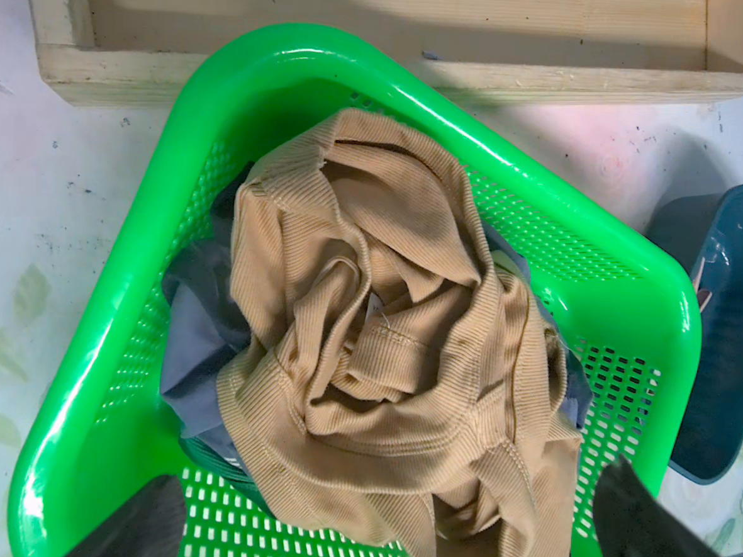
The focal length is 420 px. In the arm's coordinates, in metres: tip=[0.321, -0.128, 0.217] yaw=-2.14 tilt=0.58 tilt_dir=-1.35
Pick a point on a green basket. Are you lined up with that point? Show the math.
Green basket: at (287, 73)
Going straight down, the gripper lands at: (290, 345)
Offset right in the image ≈ 0.001 m
Offset up in the image ≈ 0.111 m
Image right, in the arm's axes = (cos(yaw), sin(yaw)) = (cos(-2.14), sin(-2.14)) = (-0.539, -0.842)
Image up, in the arm's axes = (-sin(yaw), cos(yaw)) = (0.842, -0.539)
Move = offset right × image right + offset up × image up = 0.001 × (-0.539, -0.842) + 0.111 × (0.842, -0.539) = (0.093, -0.061) m
New position = tip + move = (0.321, -0.128) + (0.093, -0.061) = (0.414, -0.189) m
Length of the move = √(0.093² + (-0.061)²) = 0.111 m
Lined up (within 0.02 m)? 0.111 ≥ 0.02, so no
